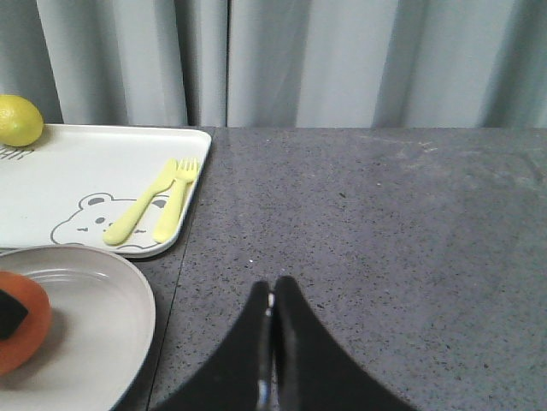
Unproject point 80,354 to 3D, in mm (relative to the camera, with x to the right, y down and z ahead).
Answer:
(-138, 115, 309)

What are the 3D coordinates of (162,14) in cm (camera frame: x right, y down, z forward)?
(-14.4, -24.2, 56.6)

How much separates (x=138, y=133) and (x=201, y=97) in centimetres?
11.0

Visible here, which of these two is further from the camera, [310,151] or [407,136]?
[407,136]

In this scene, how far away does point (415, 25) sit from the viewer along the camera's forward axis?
0.602 meters

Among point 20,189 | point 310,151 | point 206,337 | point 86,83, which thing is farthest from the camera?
point 86,83

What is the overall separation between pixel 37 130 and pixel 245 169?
28.0 centimetres

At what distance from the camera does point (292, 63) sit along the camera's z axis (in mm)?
632

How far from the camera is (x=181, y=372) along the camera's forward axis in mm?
299

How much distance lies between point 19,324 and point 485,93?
0.651 metres

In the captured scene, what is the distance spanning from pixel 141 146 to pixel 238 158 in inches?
5.36

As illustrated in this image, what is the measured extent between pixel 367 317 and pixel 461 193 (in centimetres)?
23.8

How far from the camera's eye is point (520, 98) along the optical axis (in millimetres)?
671

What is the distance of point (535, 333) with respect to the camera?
33.1 centimetres

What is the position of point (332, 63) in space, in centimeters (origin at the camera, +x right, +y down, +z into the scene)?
(9.1, -19.3, 62.1)

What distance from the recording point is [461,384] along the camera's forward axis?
0.969ft

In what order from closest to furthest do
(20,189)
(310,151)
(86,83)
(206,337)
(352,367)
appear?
(352,367) < (206,337) < (20,189) < (310,151) < (86,83)

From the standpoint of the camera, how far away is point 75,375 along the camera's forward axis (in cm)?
29.3

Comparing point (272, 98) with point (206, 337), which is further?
point (272, 98)

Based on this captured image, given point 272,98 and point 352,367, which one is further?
point 272,98

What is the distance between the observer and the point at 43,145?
22.65 inches

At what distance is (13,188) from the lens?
19.06 inches

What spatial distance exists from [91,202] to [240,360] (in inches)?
17.12
